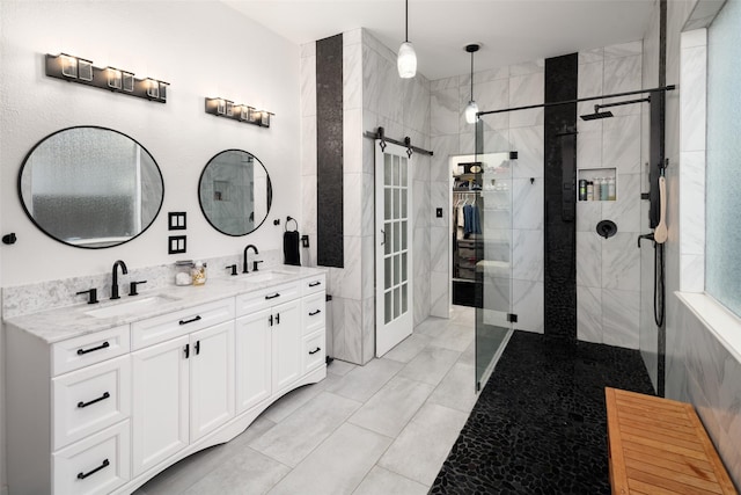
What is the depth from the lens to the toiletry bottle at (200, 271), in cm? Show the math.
Opposite edges: (199, 260), (198, 285)
True size across the view ≈ 17.3 cm
Size in the image = sqrt((199 - 198)^2 + (285 - 260)^2) = 25 px
Focal length ≈ 380 px
Depth = focal length * true size / size in the image = 380 * 17.3 / 25 = 263.0 cm
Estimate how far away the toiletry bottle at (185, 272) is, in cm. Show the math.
Opposite edges: (184, 259), (184, 285)
True size across the view ≈ 18.2 cm
Size in the image = 285 - 259 = 26 px
Depth = focal length * true size / size in the image = 380 * 18.2 / 26 = 266.0 cm
